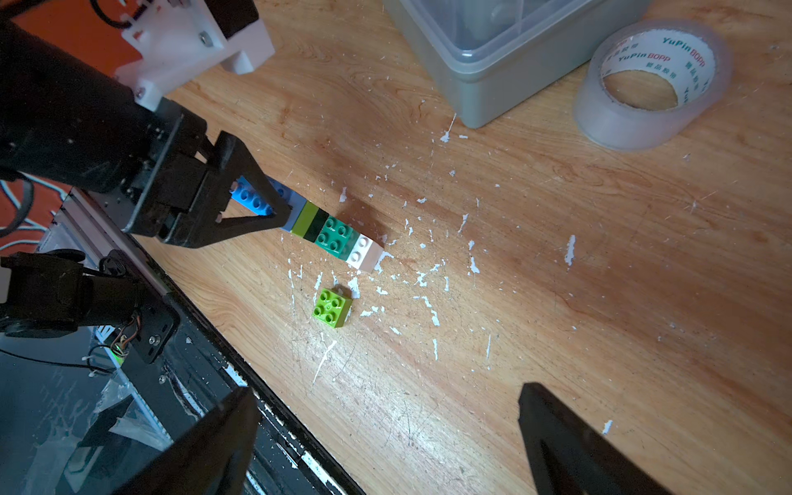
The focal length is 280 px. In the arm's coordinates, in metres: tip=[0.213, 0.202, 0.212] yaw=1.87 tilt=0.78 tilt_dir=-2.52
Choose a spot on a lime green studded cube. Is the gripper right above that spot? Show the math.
Lime green studded cube: at (331, 310)
Where the gripper would land: (447, 349)
Gap right in the picture ≈ -0.123 m
Gap up in the picture ≈ 0.036 m
Picture right, in the arm's axes = (cos(yaw), sin(yaw)) = (cos(1.87), sin(1.87)) = (-0.295, 0.956)
Picture up, in the arm's axes = (-sin(yaw), cos(yaw)) = (-0.956, -0.295)
Move = gap right × picture right + gap up × picture up = -0.123 × (-0.295, 0.956) + 0.036 × (-0.956, -0.295) = (0.002, -0.128) m
Target = tip + move = (0.213, 0.202) + (0.002, -0.128) = (0.215, 0.074) m
Distance to move = √(0.002² + (-0.128)²) = 0.128 m
Lined up (within 0.02 m)? 0.128 ≥ 0.02, so no
